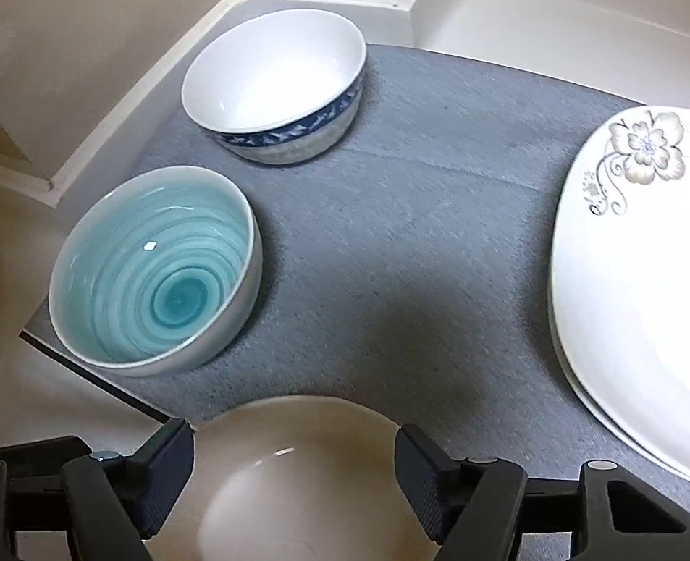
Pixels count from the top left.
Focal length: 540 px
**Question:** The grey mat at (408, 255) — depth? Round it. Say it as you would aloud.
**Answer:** Twelve inches.

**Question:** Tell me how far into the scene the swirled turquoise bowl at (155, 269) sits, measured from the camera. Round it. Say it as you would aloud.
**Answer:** Twelve inches.

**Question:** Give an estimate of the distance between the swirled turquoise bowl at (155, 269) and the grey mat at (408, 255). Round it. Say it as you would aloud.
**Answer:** Six inches.

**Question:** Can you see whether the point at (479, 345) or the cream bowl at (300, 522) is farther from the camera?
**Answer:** The point at (479, 345).

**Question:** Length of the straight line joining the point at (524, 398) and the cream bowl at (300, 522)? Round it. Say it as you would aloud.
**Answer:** Five inches.

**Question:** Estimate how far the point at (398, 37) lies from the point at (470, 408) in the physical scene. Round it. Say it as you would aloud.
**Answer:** Eleven inches.

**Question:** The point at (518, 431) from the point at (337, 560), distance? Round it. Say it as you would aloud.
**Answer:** Four inches.

